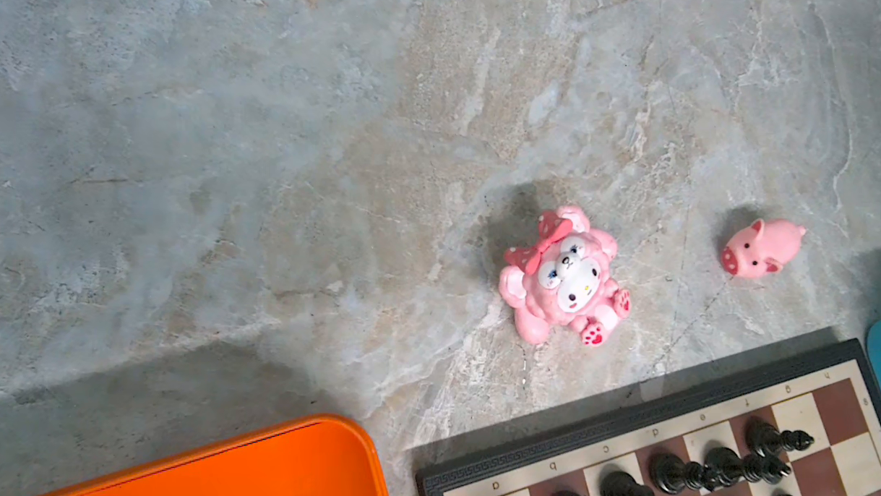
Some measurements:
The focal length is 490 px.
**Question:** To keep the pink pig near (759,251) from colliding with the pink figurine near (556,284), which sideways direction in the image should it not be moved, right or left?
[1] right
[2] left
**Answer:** 2

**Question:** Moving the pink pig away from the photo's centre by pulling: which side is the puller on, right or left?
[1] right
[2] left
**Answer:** 1

